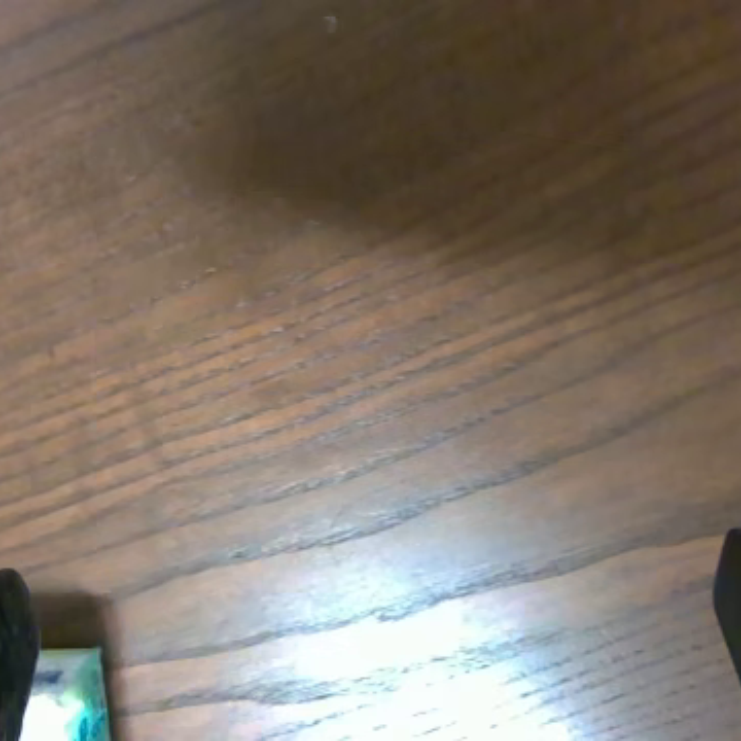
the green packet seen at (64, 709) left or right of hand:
Left.
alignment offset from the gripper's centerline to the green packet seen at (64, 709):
Left by 8 cm, down by 9 cm.
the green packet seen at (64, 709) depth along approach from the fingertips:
5 cm.
